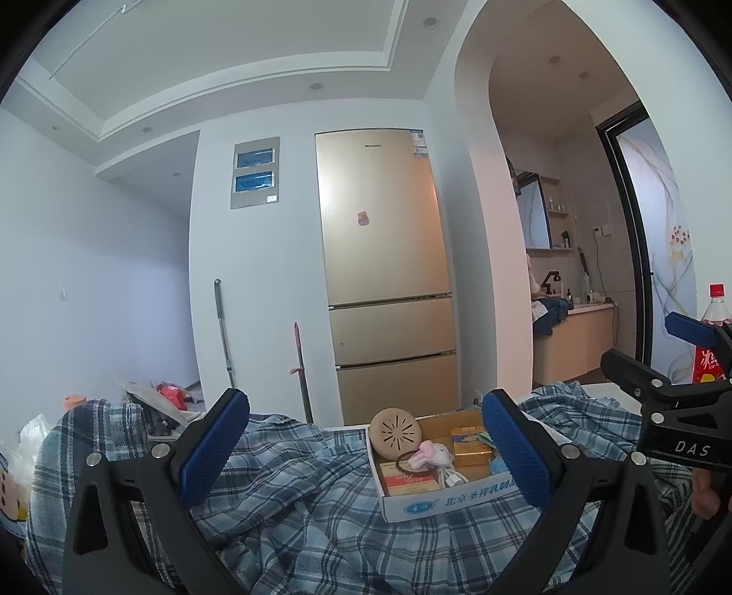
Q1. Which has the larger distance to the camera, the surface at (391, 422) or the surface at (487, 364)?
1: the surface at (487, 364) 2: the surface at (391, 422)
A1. 1: the surface at (487, 364)

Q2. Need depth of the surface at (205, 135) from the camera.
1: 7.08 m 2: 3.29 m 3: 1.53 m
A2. 3: 1.53 m

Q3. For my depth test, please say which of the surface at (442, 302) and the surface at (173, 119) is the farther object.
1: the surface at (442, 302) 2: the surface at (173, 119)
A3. 2: the surface at (173, 119)

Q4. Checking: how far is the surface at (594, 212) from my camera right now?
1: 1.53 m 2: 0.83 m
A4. 1: 1.53 m

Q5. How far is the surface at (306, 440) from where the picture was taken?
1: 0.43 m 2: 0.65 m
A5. 1: 0.43 m

